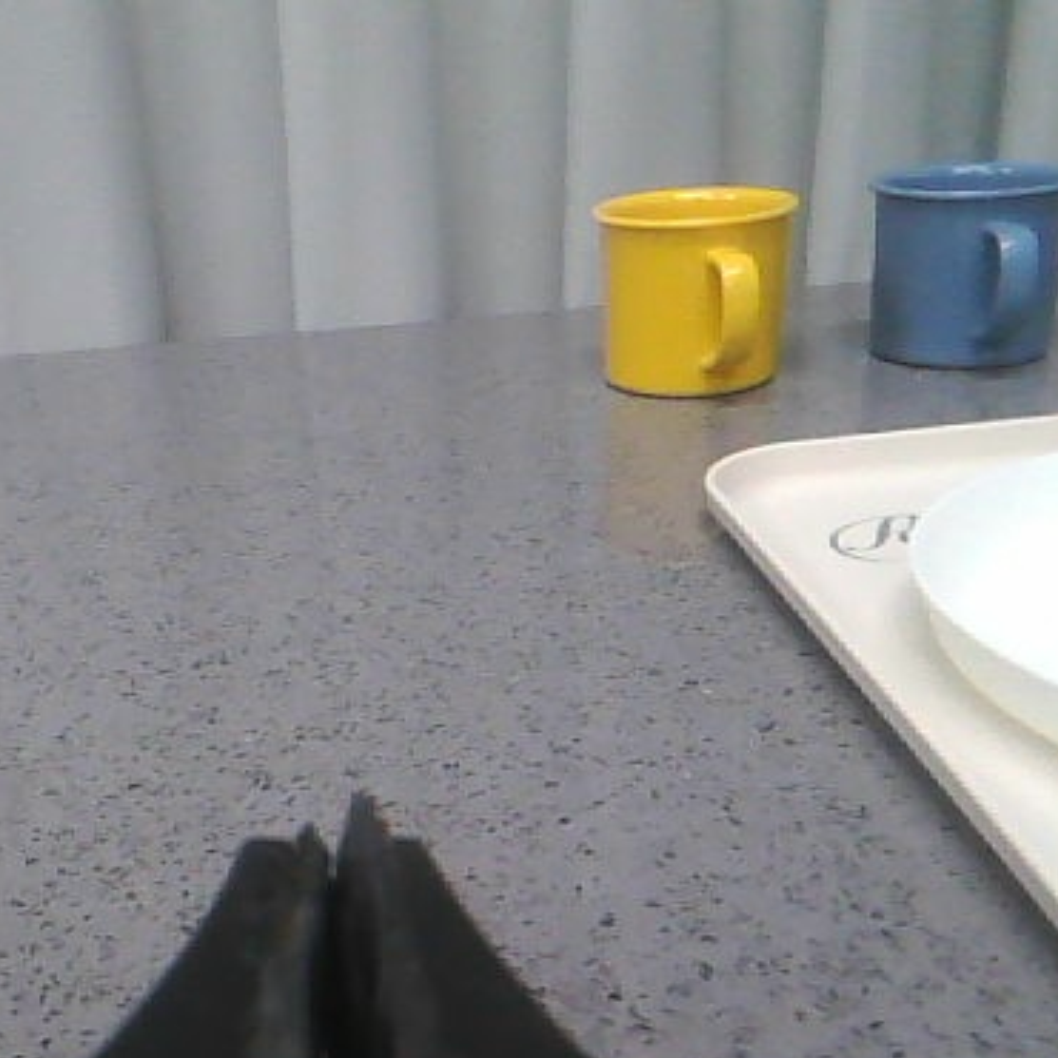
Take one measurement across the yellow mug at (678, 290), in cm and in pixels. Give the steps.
Actual span: about 6.6 cm
Opposite edges: (608, 290), (782, 290)
Apparent span = 782 - 608 = 174 px
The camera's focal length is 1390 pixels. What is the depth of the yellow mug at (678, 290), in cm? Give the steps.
Distance from the camera = focal length * actual span / apparent span = 1390 * 6.6 / 174 = 52.7 cm
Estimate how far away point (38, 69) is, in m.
0.660
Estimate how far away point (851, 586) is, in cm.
37.1
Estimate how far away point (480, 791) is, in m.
0.294
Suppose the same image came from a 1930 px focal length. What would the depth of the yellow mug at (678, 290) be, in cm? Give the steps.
Distance from the camera = focal length * actual span / apparent span = 1930 * 6.6 / 174 = 73.2 cm
